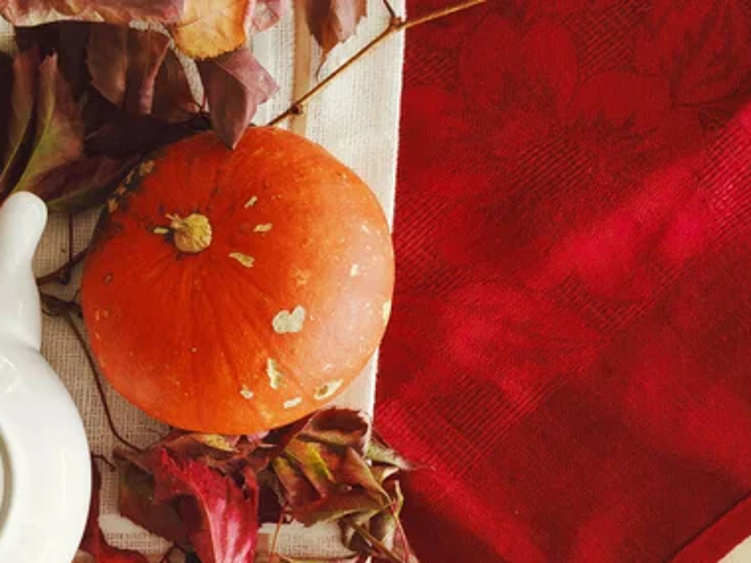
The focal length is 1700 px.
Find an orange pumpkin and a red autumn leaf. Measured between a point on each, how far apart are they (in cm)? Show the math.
Orange pumpkin: at (236, 283), depth: about 73.0 cm
Red autumn leaf: at (216, 554), depth: about 77.2 cm
Difference in the image plane: about 12.1 cm
Depth difference = 77.2 - 73.0 = 4.2 cm
Total distance = sqrt(difference in the image plane^2 + depth difference^2) = sqrt(12.1^2 + 4.2^2) = 12.8 cm
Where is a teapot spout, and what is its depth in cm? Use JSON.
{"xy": [4, 273], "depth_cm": 71.6}
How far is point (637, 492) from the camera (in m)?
0.89
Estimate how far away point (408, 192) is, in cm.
86.9
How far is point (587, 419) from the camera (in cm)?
88.1
